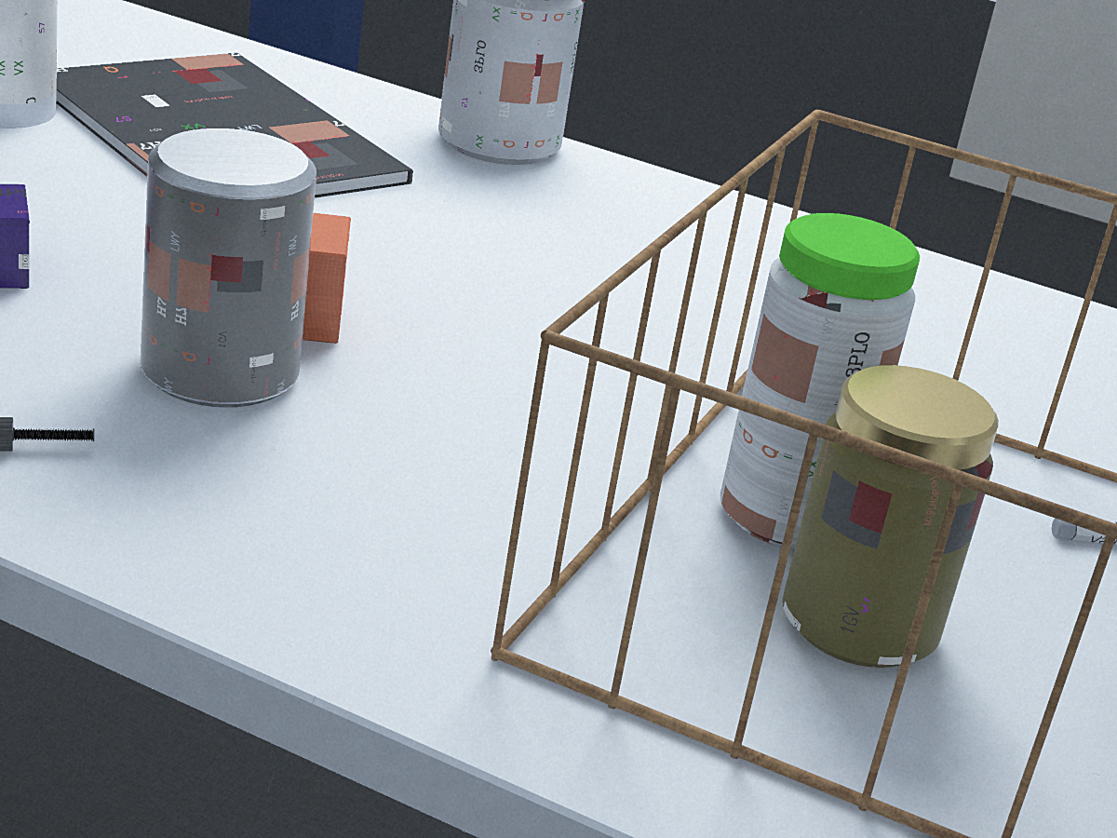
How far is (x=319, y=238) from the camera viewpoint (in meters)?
0.89

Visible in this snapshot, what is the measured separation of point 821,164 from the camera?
3830mm

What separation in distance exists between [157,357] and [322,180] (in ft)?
0.86

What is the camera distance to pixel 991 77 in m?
3.75

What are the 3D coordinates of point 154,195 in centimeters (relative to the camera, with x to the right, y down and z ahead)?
(-17.7, -9.8, 79.2)

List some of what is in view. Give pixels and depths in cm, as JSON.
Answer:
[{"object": "book", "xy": [220, 100], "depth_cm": 114.7}]

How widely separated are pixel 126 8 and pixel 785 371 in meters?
0.74

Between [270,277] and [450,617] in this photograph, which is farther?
[270,277]

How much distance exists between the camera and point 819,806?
2.119ft

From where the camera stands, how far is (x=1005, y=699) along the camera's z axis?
0.72 m

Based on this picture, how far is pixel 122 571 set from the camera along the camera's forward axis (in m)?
0.71

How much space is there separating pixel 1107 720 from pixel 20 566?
43.1cm

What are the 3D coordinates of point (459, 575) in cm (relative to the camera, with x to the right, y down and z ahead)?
(-4.0, 6.4, 74.0)

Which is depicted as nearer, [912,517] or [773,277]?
[912,517]

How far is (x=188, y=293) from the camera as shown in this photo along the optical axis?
79.9 centimetres

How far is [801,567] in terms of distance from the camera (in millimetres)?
724

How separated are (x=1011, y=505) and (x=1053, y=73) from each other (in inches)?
119.46

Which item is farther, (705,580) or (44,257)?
(44,257)
